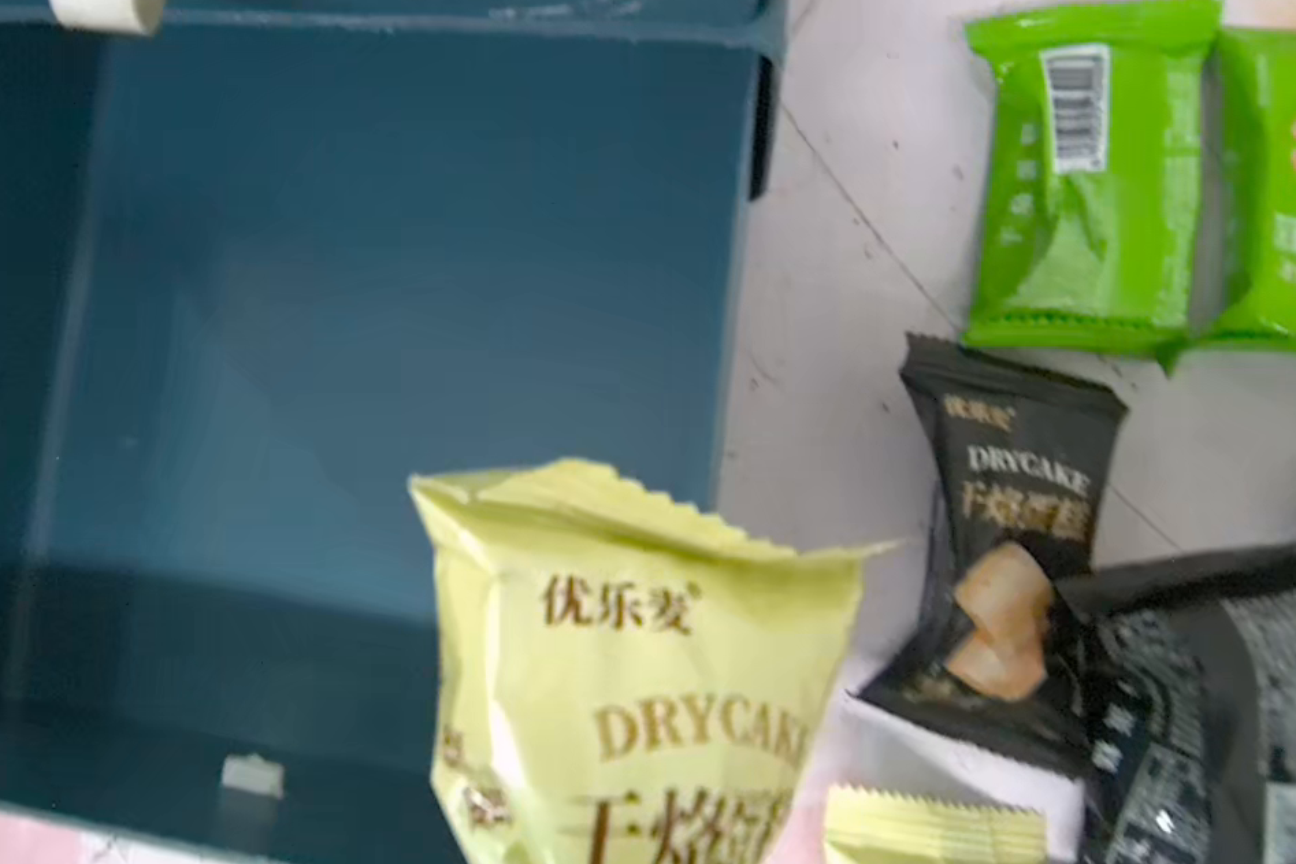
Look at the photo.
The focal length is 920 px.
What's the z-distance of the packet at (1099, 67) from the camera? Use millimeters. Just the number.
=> 204
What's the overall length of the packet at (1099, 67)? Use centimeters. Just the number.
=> 7.5
